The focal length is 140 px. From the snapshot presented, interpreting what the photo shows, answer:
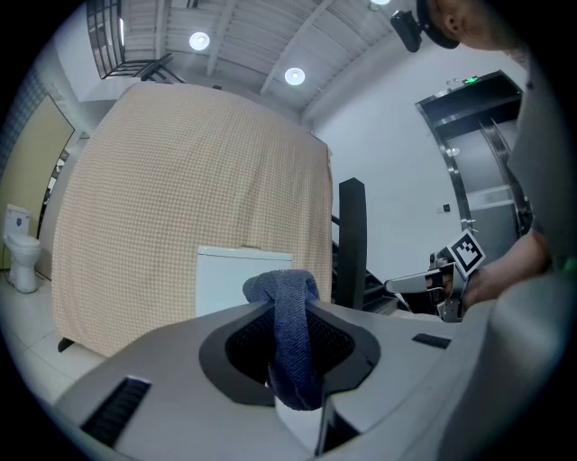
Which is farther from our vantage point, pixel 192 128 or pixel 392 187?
pixel 392 187

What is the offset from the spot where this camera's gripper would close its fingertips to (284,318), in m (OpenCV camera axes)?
(-0.012, 0.012, -0.024)

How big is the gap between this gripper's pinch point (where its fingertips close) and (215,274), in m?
0.357

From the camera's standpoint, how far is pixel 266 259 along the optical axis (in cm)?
45.9

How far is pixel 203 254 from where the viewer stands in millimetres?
358

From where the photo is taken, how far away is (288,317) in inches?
3.37

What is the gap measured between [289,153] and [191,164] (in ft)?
2.086

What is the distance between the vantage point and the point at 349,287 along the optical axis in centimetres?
76.1

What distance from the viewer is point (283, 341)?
0.084m

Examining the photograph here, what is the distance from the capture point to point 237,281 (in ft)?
1.293

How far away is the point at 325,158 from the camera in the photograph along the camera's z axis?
1105mm

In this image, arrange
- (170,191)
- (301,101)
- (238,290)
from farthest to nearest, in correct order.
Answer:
(301,101), (170,191), (238,290)

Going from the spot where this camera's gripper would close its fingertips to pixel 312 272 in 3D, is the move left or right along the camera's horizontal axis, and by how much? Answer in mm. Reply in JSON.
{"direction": "right", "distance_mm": 138}

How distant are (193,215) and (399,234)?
73.77 inches

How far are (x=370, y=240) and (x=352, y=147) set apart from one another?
1.448 metres

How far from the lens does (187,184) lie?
0.557 meters

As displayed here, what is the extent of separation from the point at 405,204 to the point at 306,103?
334.6cm

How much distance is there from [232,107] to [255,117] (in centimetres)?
19.1

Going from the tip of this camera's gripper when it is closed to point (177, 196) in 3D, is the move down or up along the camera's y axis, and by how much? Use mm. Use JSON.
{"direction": "up", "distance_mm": 198}

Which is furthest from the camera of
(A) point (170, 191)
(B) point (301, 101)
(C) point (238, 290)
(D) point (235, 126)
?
(B) point (301, 101)

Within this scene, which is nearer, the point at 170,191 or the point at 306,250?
the point at 170,191

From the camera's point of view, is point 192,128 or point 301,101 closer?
point 192,128

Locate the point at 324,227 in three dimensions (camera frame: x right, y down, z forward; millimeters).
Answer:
(251, 0, 974)

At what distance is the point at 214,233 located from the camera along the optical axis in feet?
1.922

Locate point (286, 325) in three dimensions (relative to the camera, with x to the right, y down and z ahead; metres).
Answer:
(-0.002, 0.070, 0.084)

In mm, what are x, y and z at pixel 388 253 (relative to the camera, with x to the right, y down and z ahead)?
(1166, 310, 1392)

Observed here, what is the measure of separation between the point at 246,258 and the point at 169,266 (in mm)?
377
